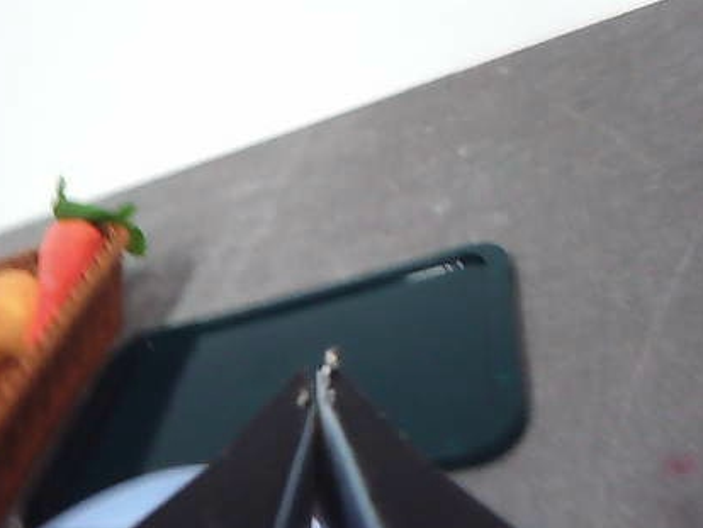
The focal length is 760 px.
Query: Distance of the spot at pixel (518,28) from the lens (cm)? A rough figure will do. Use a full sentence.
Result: The spot at pixel (518,28) is at a depth of 71 centimeters.
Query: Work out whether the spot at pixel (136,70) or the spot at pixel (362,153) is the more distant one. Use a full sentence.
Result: Seen from the camera, of the spot at pixel (136,70) and the spot at pixel (362,153) the further one is the spot at pixel (136,70).
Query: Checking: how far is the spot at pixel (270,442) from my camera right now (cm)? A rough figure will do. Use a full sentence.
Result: As far as I can tell, the spot at pixel (270,442) is 10 centimeters from the camera.
